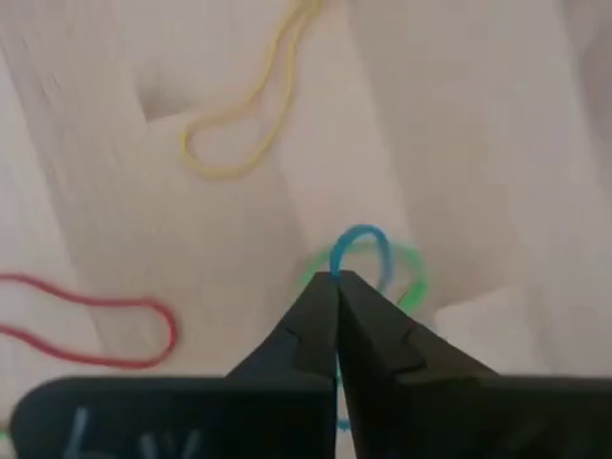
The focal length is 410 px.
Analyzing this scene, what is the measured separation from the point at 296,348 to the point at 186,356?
0.404 ft

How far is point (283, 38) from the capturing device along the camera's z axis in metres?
0.17

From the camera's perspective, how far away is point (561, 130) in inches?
7.62

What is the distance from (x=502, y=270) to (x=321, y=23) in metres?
0.14

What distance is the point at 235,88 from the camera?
0.17 metres

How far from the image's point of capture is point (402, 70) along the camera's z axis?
181mm

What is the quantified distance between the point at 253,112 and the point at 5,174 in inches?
4.05

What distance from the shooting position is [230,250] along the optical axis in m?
0.17

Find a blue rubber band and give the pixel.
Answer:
(358, 242)

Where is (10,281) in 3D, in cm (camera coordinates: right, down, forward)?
(-12.0, 2.1, 16.1)

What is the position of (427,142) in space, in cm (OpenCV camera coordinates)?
(5.3, -3.8, 18.5)

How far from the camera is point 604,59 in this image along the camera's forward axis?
0.20m

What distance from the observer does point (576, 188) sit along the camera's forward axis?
196mm

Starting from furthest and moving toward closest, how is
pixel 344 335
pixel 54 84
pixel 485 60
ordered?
pixel 485 60 → pixel 54 84 → pixel 344 335

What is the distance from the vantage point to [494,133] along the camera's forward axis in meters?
0.19

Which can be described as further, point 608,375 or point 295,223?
point 608,375

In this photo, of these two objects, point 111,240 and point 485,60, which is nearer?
point 111,240

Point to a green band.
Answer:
[409,276]

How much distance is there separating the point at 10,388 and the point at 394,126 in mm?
195
